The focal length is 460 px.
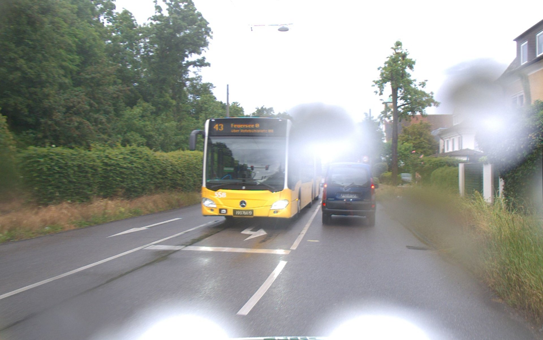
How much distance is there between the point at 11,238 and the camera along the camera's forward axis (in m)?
10.2

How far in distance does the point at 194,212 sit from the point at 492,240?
1213cm

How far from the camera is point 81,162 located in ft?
44.6

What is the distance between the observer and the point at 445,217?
9848mm

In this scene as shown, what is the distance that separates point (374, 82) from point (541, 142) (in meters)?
16.6

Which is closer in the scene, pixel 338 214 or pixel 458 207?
pixel 458 207

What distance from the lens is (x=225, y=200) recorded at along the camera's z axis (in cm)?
1248

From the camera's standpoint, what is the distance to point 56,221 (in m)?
12.3

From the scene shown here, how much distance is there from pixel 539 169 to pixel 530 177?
56cm

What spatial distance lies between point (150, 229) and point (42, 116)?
47.4ft

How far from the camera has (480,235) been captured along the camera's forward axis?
23.2 feet

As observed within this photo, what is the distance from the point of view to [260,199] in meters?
12.3

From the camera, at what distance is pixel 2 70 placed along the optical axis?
20444 millimetres

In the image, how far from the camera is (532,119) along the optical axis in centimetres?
1284

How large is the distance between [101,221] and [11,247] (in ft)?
15.3

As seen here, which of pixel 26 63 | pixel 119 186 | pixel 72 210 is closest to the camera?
pixel 72 210

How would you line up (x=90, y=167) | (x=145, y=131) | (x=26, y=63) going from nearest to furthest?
(x=90, y=167)
(x=26, y=63)
(x=145, y=131)

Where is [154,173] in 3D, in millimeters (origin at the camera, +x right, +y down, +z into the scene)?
(-5067, 243, 19003)

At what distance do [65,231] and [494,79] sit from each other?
33000 millimetres

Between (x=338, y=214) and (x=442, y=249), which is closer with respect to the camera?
(x=442, y=249)

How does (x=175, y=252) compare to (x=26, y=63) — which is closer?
(x=175, y=252)

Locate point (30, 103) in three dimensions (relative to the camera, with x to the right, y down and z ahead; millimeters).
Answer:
(-11614, -2872, 21586)

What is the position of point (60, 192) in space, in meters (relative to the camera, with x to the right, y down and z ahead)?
(-6.01, 0.67, 12.75)
